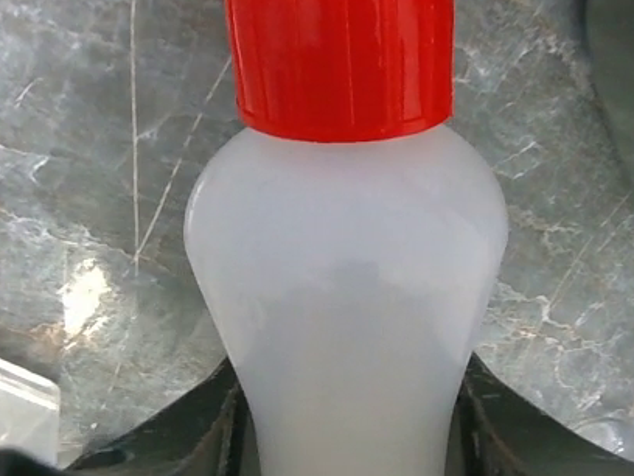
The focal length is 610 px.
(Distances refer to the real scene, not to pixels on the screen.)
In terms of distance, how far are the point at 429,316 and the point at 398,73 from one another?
0.036m

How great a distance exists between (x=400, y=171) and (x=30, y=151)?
0.077 meters

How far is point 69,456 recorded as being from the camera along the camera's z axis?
161mm

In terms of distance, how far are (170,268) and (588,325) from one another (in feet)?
0.459

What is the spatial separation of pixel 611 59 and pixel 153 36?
3.75 inches

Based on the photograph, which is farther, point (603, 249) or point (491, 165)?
point (603, 249)

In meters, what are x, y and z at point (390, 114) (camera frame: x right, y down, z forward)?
(0.010, -0.017, 0.083)

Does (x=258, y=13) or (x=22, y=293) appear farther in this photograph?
(x=22, y=293)

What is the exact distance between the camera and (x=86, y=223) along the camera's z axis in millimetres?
134

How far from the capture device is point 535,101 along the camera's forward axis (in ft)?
0.497

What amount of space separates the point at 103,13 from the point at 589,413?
0.694 ft

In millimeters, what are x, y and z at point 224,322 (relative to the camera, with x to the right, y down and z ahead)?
(-15, 14, 100)

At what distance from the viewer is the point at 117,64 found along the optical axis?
0.121 m

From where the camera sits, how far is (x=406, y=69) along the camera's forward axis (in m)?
0.081

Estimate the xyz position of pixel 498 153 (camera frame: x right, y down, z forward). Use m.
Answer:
(0.047, -0.022, 0.155)

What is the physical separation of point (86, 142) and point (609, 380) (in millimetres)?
196

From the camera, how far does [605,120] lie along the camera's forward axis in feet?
0.527

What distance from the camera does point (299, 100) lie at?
8.2 centimetres

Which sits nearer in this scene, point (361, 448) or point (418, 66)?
point (418, 66)

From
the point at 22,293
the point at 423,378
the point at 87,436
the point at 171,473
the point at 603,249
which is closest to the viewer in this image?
the point at 171,473

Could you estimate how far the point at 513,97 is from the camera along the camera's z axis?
14.9 centimetres

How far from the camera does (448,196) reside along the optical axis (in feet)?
0.291

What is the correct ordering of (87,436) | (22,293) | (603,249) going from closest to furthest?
(22,293), (87,436), (603,249)
